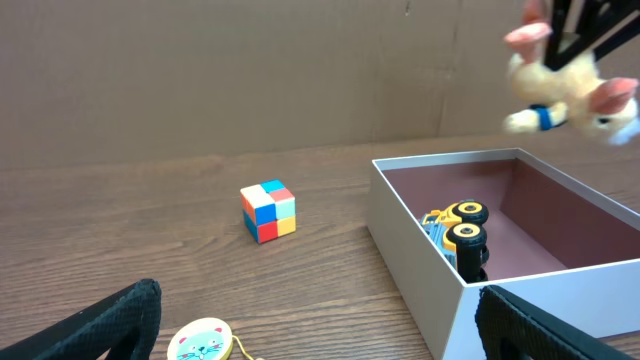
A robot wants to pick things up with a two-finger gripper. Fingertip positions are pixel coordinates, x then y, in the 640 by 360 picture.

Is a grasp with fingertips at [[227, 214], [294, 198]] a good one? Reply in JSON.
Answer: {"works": true}

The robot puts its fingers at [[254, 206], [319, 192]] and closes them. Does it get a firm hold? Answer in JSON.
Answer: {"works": false, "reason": "finger_hits_object"}

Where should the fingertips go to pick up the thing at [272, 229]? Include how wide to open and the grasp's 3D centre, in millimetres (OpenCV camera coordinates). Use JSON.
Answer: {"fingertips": [[233, 212], [305, 217]], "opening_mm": 88, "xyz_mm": [-62, 41, 392]}

